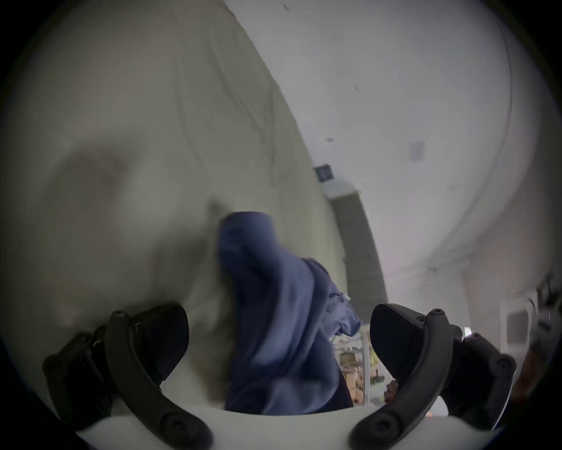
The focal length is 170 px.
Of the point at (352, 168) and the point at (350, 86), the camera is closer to the point at (350, 86).
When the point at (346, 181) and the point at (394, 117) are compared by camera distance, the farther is the point at (346, 181).
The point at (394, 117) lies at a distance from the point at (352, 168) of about 555 mm.
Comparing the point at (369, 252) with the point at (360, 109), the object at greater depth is the point at (369, 252).
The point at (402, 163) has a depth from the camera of 1104 mm.
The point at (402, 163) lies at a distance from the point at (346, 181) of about 540 mm.
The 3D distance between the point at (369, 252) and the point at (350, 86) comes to 1136 mm.
